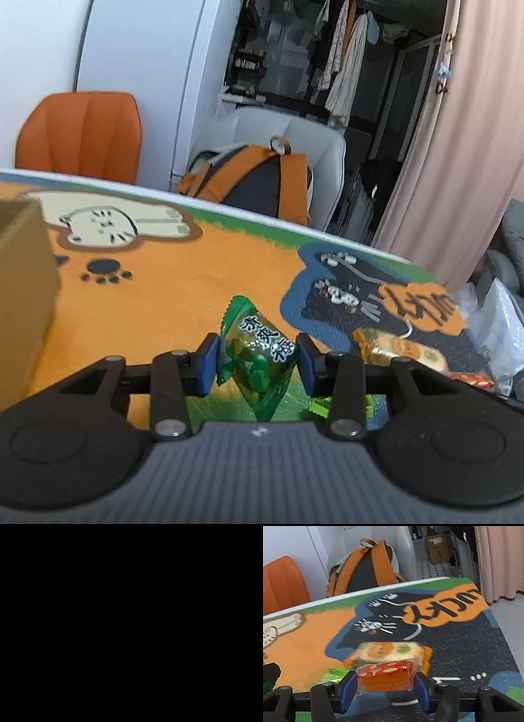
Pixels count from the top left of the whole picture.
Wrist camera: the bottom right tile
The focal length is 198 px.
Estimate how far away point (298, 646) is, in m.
0.356
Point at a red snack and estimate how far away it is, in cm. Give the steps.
Position in the image: (385, 678)
Opposite edges: (386, 663), (389, 691)
Span in pixels = sqrt((389 - 386)^2 + (691 - 663)^2) = 28 px
Physical span: about 2.1 cm
Distance = focal length * physical span / span in pixels = 198 * 2.1 / 28 = 14.8 cm
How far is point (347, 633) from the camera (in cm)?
34.3
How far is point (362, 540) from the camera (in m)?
0.754
